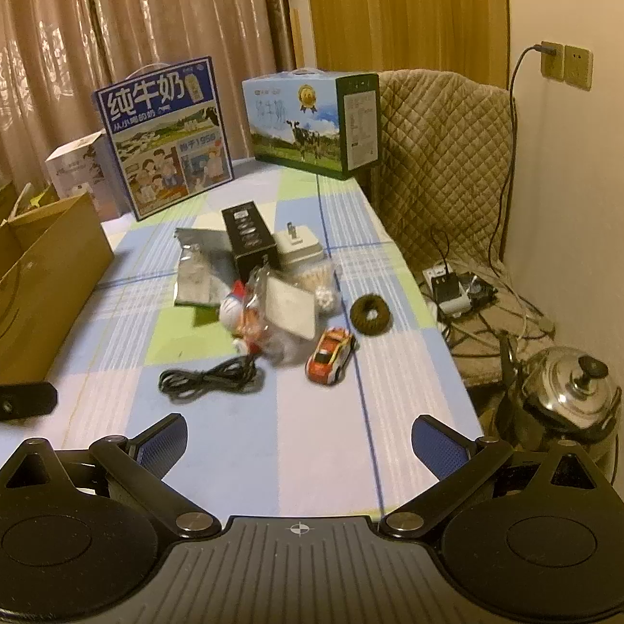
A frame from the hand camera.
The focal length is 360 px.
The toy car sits 31 centimeters from the camera.
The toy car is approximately 3 centimeters in width.
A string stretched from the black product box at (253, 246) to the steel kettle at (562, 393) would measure 49 centimeters.
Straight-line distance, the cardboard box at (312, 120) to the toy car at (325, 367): 51 centimeters.
